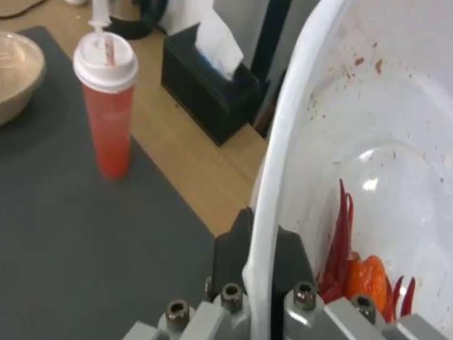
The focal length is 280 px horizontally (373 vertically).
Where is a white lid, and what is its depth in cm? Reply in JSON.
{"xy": [100, 76], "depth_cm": 39.7}
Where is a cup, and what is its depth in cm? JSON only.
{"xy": [104, 59], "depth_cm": 40.5}
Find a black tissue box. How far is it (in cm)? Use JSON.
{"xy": [221, 104], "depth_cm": 60.1}
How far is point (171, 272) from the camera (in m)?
0.50
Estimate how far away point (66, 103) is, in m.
0.59
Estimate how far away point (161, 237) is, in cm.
52.2
